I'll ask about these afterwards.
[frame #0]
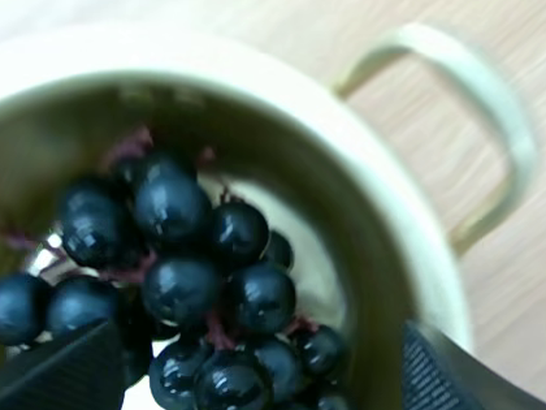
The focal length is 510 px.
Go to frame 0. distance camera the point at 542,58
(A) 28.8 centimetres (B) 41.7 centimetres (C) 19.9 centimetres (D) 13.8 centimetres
(C) 19.9 centimetres
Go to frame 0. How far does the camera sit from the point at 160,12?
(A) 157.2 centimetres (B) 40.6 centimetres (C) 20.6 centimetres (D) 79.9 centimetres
(C) 20.6 centimetres
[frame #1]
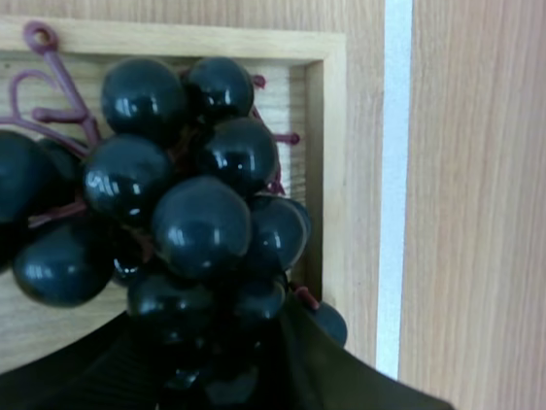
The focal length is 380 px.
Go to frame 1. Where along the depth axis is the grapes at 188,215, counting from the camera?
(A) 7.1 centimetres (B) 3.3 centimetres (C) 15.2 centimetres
(A) 7.1 centimetres
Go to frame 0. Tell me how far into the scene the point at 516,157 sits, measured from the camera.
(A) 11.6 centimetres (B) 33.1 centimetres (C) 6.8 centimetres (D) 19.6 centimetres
(D) 19.6 centimetres
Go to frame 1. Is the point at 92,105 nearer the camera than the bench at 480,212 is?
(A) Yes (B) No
(A) Yes
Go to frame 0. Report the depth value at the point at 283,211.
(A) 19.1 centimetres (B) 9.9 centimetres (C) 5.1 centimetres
(A) 19.1 centimetres
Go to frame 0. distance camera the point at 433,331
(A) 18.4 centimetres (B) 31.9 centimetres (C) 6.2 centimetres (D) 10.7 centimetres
(D) 10.7 centimetres
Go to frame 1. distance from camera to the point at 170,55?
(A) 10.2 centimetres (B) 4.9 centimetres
(A) 10.2 centimetres
